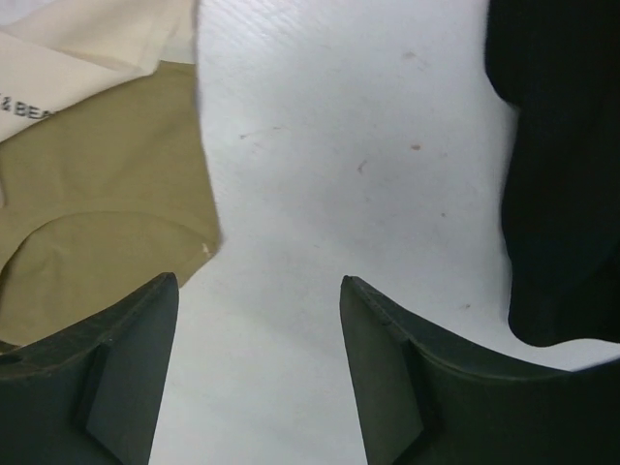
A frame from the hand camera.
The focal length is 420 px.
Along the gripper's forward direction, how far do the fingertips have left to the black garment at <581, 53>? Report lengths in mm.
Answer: Around 105mm to go.
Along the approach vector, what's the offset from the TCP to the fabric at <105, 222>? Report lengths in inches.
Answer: Estimated 3.1in.
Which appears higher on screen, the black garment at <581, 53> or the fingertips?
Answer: The black garment at <581, 53> is higher in the camera image.
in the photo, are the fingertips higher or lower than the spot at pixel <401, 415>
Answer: In the photo, the fingertips appear higher than the spot at pixel <401, 415>.
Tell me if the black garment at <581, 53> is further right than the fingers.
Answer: yes
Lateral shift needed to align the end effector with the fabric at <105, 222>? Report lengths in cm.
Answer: Just about 9.0cm to the left.
